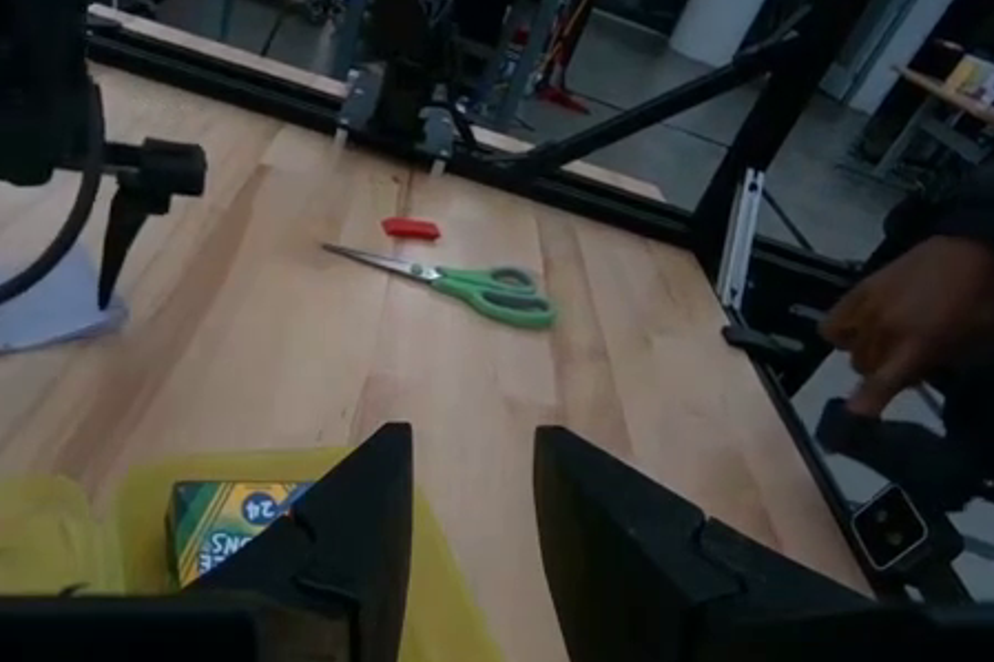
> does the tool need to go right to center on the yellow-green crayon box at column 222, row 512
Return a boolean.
False
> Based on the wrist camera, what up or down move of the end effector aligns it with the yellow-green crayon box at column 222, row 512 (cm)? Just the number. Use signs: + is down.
11.3
